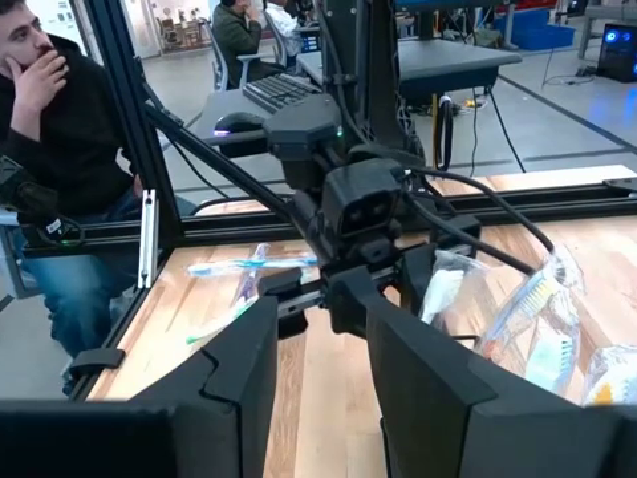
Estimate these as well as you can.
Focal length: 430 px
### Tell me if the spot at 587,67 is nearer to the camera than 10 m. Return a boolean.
True

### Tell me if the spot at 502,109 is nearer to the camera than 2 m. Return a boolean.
False

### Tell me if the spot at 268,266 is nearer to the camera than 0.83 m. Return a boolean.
True

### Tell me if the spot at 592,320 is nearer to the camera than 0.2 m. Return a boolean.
False

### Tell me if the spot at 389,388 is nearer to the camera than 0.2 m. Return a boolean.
True

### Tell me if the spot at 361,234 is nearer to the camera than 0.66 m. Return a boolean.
True

